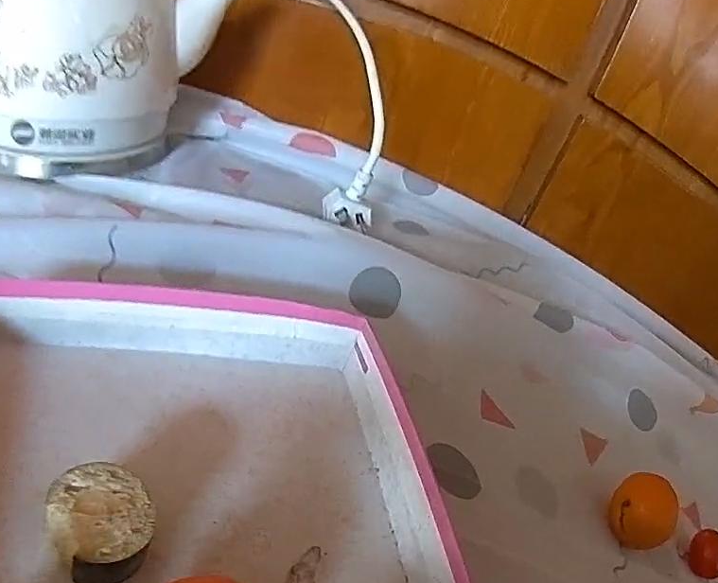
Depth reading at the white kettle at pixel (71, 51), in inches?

Roughly 12.2 in.

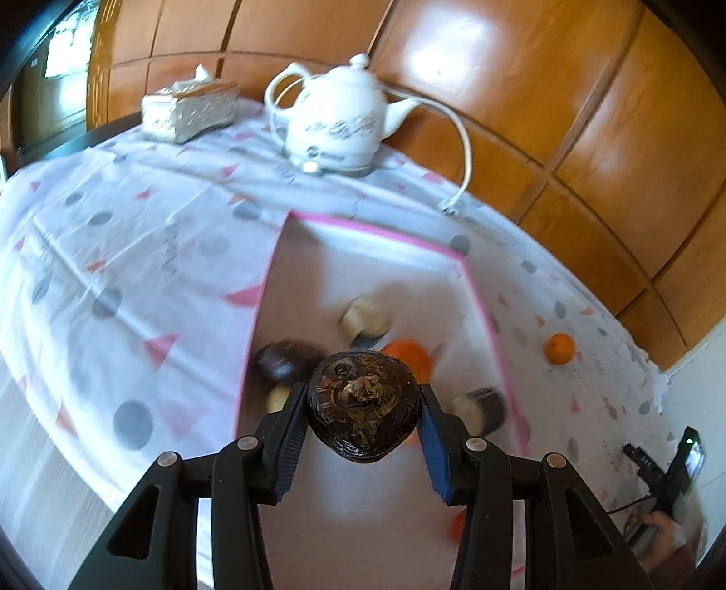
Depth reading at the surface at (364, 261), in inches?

Roughly 10.5 in.

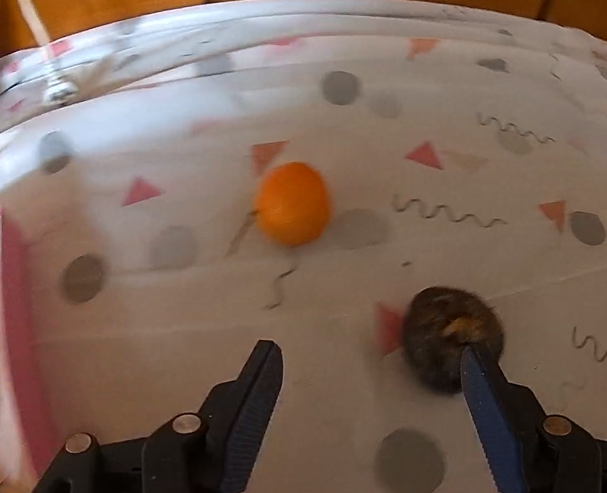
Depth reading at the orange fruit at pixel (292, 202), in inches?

Roughly 7.0 in.

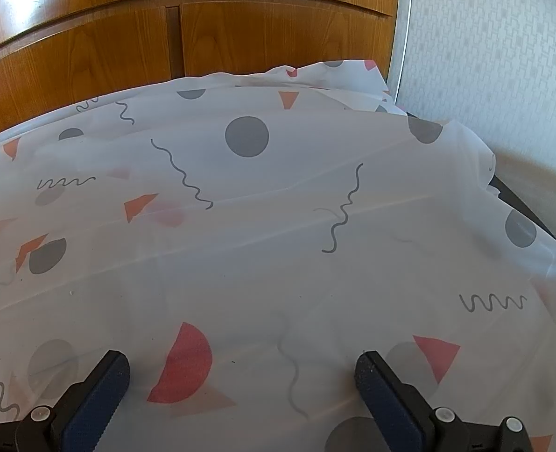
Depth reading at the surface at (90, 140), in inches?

Roughly 8.7 in.

